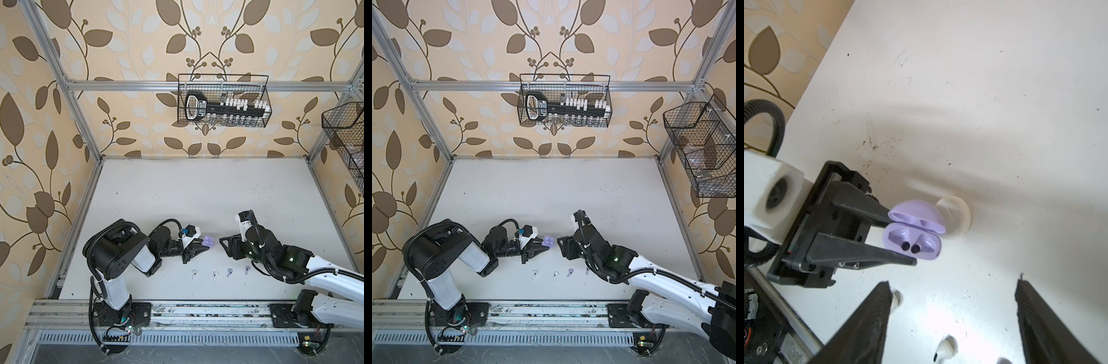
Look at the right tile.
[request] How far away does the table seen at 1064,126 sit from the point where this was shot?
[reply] Roughly 216 mm
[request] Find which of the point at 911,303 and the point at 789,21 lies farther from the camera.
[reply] The point at 789,21
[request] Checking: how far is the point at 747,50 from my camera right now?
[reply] Roughly 535 mm
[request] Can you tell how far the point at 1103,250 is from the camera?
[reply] Roughly 167 mm
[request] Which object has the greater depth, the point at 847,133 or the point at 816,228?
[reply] The point at 847,133
